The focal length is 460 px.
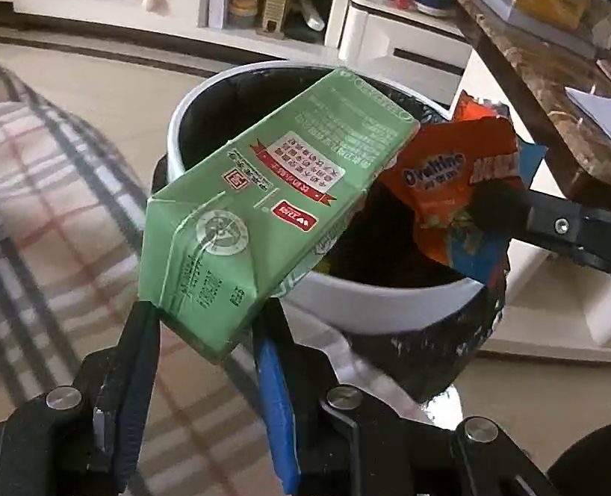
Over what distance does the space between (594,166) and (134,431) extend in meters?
0.56

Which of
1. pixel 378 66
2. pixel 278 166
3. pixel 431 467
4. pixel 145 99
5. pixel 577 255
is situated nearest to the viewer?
pixel 431 467

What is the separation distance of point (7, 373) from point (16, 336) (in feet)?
0.06

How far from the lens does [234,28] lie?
126.3cm

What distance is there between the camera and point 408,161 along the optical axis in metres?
0.16

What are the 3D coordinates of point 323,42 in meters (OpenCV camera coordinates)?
(0.075, -0.612, 1.304)

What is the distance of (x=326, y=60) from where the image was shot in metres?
1.27

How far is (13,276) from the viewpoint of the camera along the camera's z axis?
0.17 m

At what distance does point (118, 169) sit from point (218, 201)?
0.14m

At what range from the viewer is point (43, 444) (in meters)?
0.06

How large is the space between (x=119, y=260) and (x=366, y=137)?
11.7cm

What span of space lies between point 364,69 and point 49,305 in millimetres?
1262

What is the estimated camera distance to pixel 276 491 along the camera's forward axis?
0.15 m

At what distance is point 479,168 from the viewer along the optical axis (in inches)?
6.25

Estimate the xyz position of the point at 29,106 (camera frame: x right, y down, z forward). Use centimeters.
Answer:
(-16.6, -8.5, 23.5)

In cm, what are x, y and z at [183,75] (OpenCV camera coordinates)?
(-34.9, -50.9, 125.7)

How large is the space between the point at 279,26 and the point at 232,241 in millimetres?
1368

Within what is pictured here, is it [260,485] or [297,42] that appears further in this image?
[297,42]

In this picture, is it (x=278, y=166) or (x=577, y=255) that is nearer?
(x=278, y=166)

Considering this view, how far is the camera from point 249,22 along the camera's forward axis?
126.6 centimetres

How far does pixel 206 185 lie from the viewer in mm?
96

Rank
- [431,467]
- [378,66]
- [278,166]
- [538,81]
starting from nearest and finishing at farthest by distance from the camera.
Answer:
[431,467], [278,166], [538,81], [378,66]
